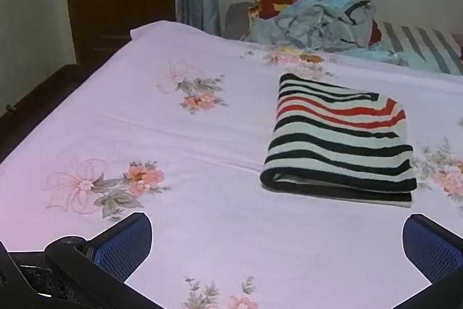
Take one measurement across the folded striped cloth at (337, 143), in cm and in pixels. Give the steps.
Physical span ≈ 22.0 cm
Edges: (272, 130), (413, 159)
Apparent span = √((413 - 272)² + (159 - 130)²) = 144 px
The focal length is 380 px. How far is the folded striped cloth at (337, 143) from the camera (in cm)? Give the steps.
Depth = focal length · physical span / apparent span = 380 · 22.0 / 144 = 58.1 cm
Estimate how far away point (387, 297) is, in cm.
39.2
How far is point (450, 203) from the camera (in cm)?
52.8
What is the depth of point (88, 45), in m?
2.442
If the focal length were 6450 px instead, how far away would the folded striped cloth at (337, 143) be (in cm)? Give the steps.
Depth = focal length · physical span / apparent span = 6450 · 22.0 / 144 = 985.4 cm
